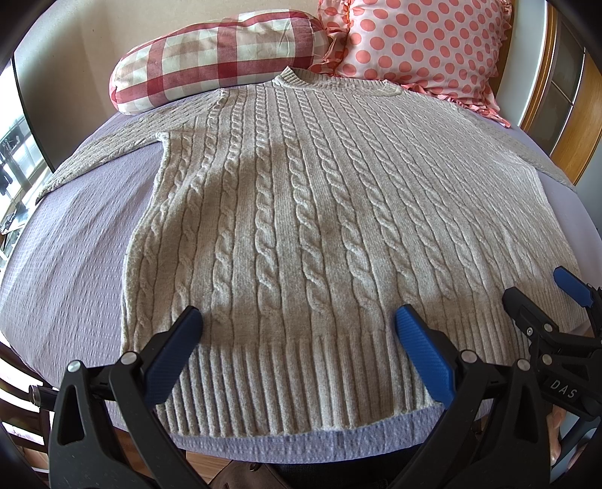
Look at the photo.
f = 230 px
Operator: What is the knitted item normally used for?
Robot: It is worn on the upper body to keep warm.
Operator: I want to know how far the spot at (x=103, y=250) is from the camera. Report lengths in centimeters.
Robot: 13.7
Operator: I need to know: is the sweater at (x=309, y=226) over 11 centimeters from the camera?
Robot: Yep
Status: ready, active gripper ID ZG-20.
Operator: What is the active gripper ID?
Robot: The active gripper ID is ZG-20.
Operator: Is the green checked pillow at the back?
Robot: The checked pillow at the back is red and cream, not green.
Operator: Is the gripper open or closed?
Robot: It is open.
